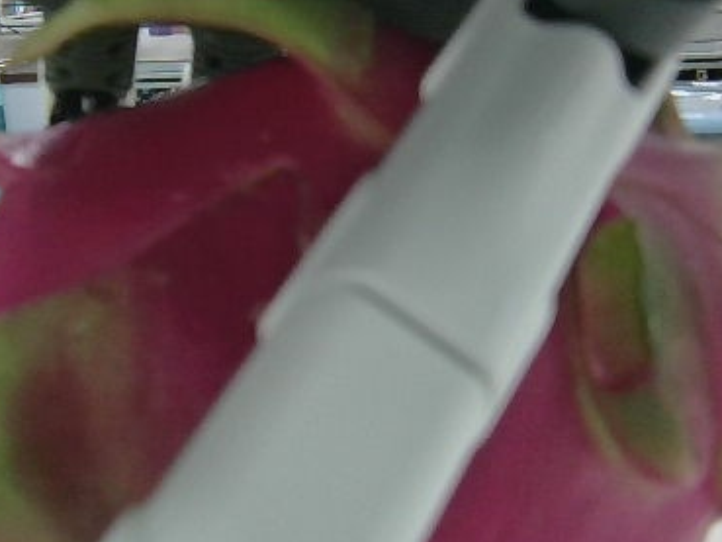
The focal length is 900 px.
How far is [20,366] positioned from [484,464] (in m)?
0.06

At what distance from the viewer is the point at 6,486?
0.298 ft

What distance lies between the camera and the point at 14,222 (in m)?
0.10

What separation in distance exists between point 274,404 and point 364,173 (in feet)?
0.12

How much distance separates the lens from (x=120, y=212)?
0.323ft

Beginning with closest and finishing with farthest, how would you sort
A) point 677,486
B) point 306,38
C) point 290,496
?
point 290,496, point 306,38, point 677,486

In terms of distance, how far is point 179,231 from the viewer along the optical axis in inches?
3.75

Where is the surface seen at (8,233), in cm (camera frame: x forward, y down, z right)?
(10.4, -0.4, -4.2)

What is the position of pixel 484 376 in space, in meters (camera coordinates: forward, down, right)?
(0.069, 0.008, 0.009)

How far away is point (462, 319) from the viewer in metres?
0.07

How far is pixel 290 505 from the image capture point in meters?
0.06

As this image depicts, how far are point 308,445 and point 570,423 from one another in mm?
54

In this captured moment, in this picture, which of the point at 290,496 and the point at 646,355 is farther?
the point at 646,355

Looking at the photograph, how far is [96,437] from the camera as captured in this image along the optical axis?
3.65 inches

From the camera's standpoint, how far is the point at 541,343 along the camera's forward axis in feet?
0.36

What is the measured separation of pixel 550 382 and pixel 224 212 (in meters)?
0.04

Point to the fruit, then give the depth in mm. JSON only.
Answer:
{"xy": [122, 261], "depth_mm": 94}

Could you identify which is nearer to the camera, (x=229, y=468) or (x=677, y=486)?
(x=229, y=468)
